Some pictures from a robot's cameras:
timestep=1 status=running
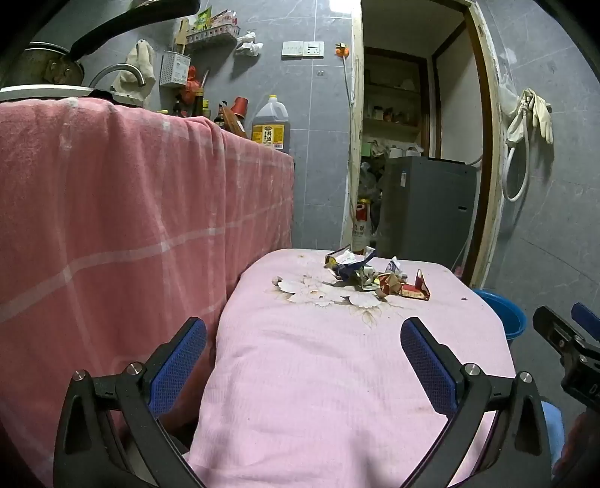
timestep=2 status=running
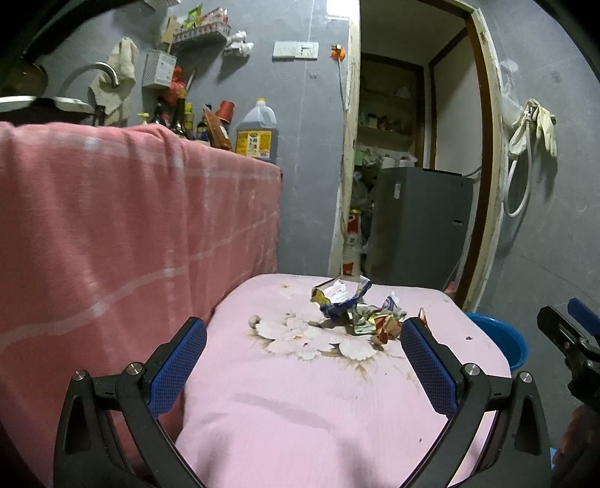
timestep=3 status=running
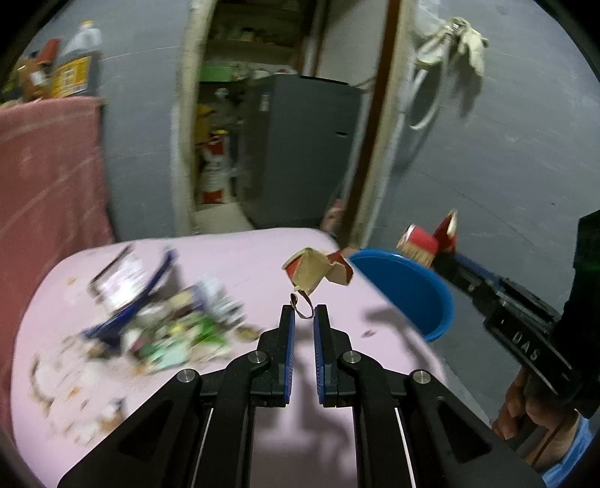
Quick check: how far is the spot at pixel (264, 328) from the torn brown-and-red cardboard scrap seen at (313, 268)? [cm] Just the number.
9.2
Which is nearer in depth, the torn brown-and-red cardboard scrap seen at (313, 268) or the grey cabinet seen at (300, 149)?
torn brown-and-red cardboard scrap
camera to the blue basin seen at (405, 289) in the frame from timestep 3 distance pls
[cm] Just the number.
50.8
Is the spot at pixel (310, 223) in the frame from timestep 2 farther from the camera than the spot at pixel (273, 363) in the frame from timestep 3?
yes
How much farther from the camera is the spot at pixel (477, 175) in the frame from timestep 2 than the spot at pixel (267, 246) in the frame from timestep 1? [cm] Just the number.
44.3
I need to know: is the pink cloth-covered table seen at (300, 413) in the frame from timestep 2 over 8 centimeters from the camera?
yes
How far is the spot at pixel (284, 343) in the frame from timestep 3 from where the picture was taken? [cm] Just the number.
8.4
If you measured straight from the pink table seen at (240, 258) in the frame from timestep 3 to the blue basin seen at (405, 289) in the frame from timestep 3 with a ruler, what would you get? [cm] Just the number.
40.5
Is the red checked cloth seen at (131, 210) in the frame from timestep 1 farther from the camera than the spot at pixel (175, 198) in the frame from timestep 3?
no
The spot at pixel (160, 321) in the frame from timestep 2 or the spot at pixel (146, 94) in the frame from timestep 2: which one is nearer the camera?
spot at pixel (160, 321) in the frame from timestep 2
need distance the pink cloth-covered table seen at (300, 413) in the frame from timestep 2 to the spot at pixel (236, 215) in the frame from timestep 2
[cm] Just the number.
32.0
